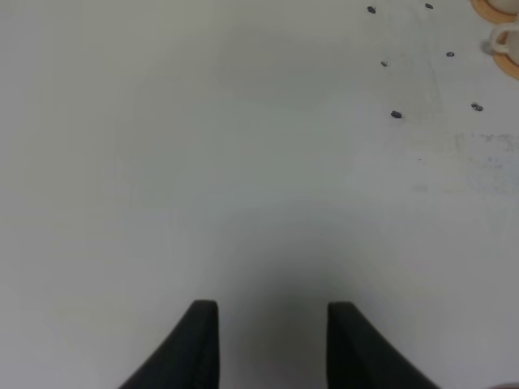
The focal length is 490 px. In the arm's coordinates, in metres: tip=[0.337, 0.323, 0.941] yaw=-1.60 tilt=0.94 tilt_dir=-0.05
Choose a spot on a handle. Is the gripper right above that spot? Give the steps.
Handle: pixel (507, 27)
Going straight down, the gripper lands: below the picture
Offset right in the picture ~ 0.212 m
Offset up in the picture ~ 0.305 m
Picture right, in the arm's axes = (cos(yaw), sin(yaw)) = (cos(-1.60), sin(-1.60)) = (-0.029, -1.000)
Picture up, in the arm's axes = (-sin(yaw), cos(yaw)) = (1.000, -0.029)
Move = offset right * picture right + offset up * picture up = 0.212 * (-0.029, -1.000) + 0.305 * (1.000, -0.029) = (0.299, -0.221) m
Goal = tip + move = (0.337, 0.323) + (0.299, -0.221) = (0.636, 0.102) m
Length of the move = sqrt(0.299**2 + (-0.221)**2) = 0.372 m
Lined up (within 0.02 m)? 0.372 >= 0.02, so no
